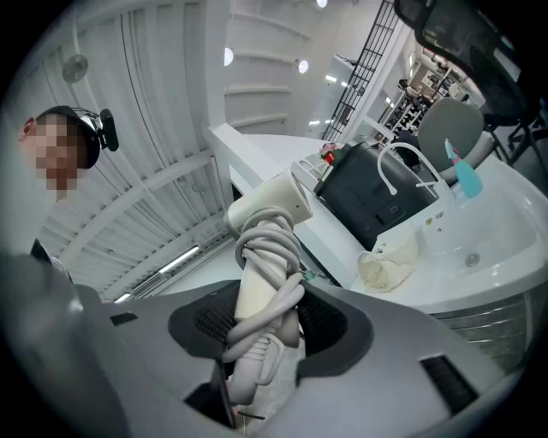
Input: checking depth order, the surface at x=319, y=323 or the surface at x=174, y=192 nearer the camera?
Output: The surface at x=319, y=323
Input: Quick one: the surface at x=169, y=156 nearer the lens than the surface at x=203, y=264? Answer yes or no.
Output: Yes
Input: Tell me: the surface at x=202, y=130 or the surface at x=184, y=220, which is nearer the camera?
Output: The surface at x=202, y=130
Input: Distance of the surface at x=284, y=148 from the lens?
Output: 2.82 m
